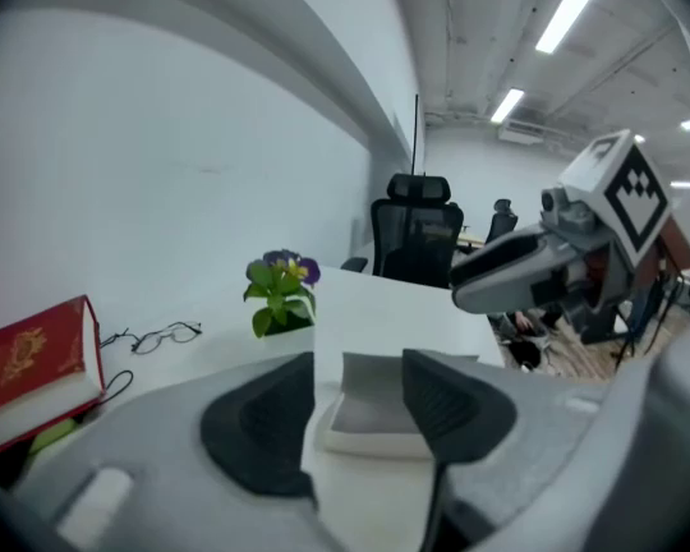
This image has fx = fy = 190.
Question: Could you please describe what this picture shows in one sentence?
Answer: A gripper with dark fingertips is held over a white table with various items on it, while another gripper bearing a black-and-white marker is visible to the right in an office-like room.

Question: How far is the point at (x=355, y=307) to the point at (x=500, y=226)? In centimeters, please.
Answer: Taking depth into account, the point at (x=355, y=307) and the point at (x=500, y=226) are 218.7 centimetres apart.

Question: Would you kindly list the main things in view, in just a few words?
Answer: Red book, eyeglasses, potted flowers, white box-like object, grippers, office chairs, ceiling lights.

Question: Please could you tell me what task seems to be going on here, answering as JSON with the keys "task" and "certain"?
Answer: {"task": "handling or arranging items on a table with two grippers", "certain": false}

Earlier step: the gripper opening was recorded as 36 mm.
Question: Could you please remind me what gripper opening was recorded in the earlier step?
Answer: The recorded gripper opening was 36 mm.

